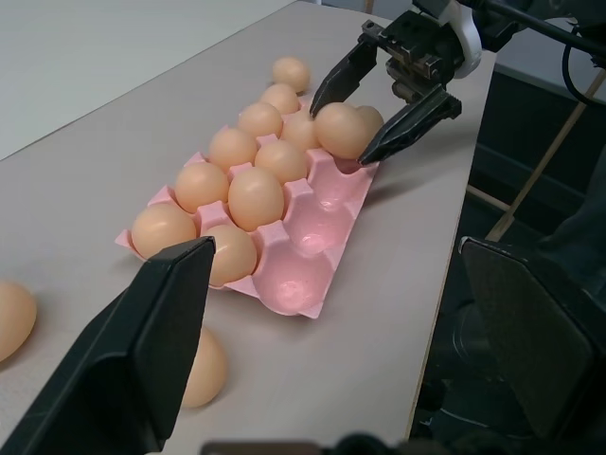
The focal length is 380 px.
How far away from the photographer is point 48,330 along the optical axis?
0.702ft

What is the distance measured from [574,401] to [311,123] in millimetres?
270

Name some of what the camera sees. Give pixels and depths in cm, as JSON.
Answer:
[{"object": "egg carton", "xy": [312, 233], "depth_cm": 27.3}]

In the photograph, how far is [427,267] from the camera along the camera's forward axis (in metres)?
0.27

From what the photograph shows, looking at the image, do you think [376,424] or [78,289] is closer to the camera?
[376,424]

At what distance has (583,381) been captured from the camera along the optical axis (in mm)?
60

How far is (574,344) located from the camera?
62 millimetres

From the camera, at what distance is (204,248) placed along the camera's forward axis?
0.302 ft

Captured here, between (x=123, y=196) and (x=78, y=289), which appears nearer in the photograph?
(x=78, y=289)

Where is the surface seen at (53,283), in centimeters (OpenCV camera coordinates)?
(-16.1, 3.4, 23.6)

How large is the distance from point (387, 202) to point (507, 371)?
24.3 centimetres

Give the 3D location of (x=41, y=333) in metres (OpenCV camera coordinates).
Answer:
(-0.152, 0.059, 0.212)

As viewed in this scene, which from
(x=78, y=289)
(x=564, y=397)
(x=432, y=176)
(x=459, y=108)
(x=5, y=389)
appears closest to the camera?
(x=564, y=397)

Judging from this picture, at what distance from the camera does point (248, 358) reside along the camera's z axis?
0.702ft

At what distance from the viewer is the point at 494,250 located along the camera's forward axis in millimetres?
89

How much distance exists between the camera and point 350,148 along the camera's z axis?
295 mm

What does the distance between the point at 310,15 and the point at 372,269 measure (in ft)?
1.80

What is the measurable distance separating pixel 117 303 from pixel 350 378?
0.562 feet
